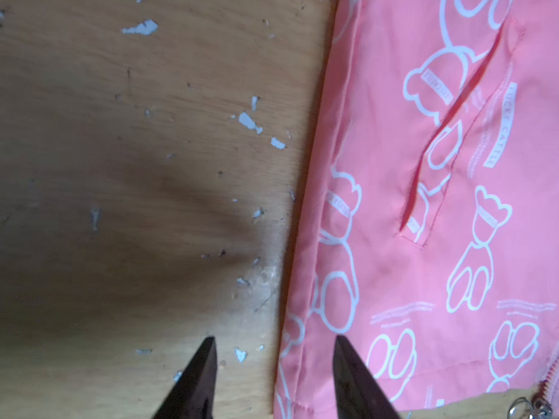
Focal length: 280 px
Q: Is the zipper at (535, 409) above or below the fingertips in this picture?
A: below
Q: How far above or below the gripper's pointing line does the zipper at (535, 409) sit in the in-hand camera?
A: down by 142 millimetres
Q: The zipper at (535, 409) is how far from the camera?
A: 207 millimetres
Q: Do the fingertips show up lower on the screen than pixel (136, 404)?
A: no
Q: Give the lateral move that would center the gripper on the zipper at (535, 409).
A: right by 201 millimetres
